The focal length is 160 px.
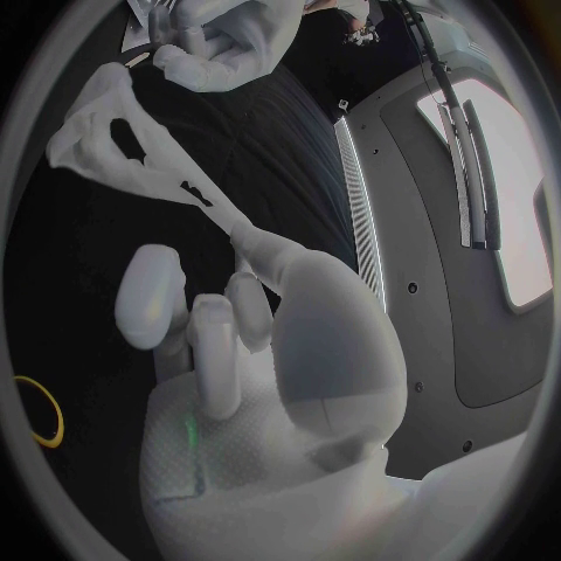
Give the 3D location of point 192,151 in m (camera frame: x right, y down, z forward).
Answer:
(-0.326, -0.404, 0.487)

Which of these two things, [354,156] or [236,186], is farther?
[354,156]

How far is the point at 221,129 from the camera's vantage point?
58.6 cm

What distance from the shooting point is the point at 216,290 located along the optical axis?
0.485 metres

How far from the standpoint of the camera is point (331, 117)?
6.232 ft

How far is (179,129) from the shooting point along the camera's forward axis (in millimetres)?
449

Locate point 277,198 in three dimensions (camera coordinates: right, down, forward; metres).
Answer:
(0.010, -0.345, 0.786)

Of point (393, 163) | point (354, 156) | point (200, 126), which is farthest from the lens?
point (354, 156)

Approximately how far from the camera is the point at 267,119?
2.690ft

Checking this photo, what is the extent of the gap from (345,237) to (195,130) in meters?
1.329

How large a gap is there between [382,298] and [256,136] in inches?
55.32

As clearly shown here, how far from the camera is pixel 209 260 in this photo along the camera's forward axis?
479mm

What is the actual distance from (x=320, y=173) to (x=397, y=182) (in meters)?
0.848

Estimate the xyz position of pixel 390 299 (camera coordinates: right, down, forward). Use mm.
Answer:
(1012, 138, 1165)

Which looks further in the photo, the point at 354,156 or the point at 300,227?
the point at 354,156

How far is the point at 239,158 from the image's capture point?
25.23 inches

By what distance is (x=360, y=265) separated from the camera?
144.4 cm

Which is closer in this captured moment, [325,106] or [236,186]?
[236,186]

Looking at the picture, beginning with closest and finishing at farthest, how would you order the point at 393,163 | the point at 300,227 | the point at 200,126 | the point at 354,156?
the point at 200,126 → the point at 300,227 → the point at 393,163 → the point at 354,156

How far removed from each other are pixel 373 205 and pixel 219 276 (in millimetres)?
1633

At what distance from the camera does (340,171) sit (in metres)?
1.632

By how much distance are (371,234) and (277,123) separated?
1187mm

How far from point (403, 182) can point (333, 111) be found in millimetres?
1537
